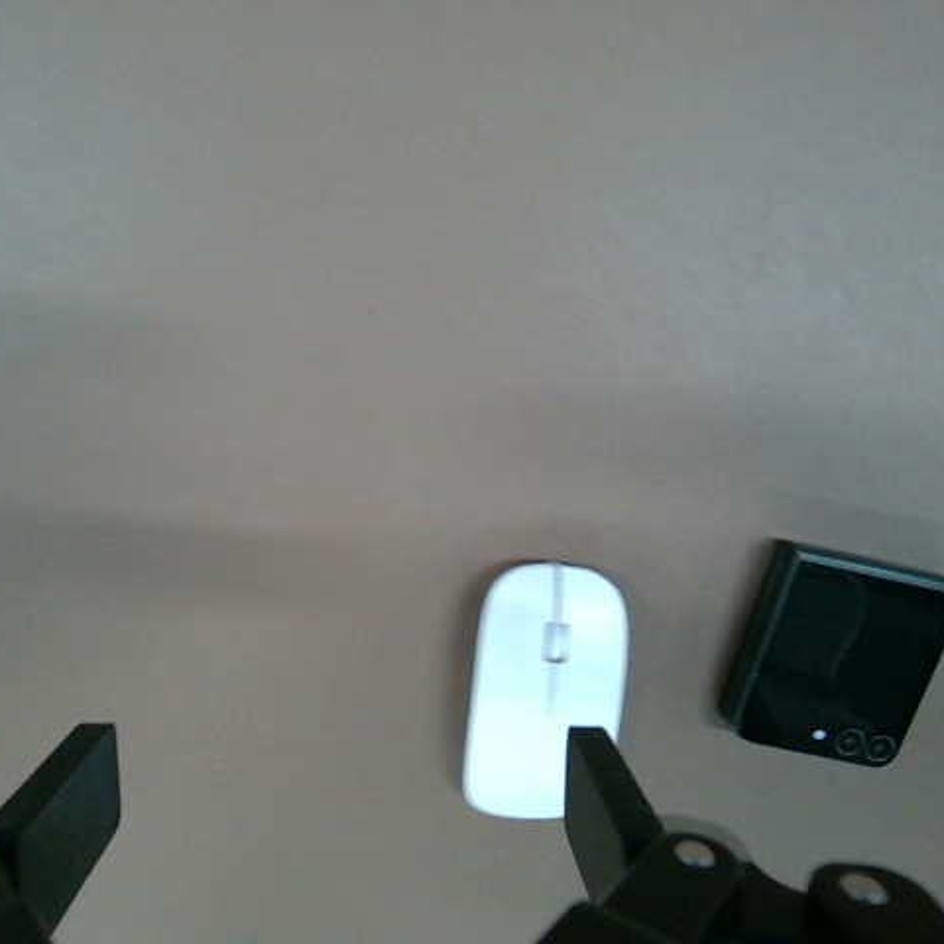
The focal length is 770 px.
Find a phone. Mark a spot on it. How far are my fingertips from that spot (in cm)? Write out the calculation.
Where the fingertips would meet: at (341, 768), depth ≈ 16.4 cm
Phone: at (840, 653), depth ≈ 30.0 cm
Ahead = object depth - fingertip depth = 30.0 - 16.4 = 13.6 cm
Right of the fingertips ≈ 18.9 cm
Down from the fingertips ≈ 0.7 cm
Straight-line distance = √(ahead² + right² + down²) = √(13.6² + 18.9² + 0.7²) = 23.3 cm
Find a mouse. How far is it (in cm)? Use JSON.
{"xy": [547, 659], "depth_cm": 28.8}
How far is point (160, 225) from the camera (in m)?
0.27
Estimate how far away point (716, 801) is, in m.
0.33
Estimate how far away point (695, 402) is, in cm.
28.9
